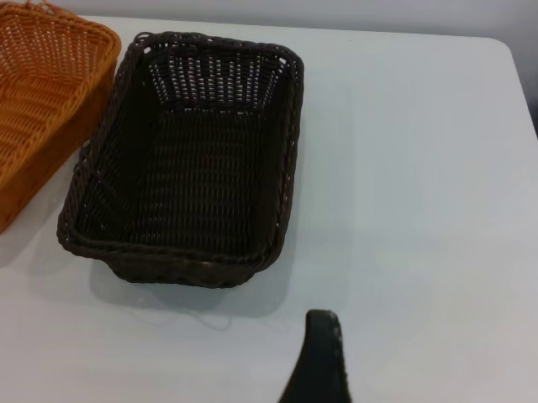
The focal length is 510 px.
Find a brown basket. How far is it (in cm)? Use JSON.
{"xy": [180, 195], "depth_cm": 56.4}
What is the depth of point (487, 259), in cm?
53.4
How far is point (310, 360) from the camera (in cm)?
10.1
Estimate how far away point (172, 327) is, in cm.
48.7
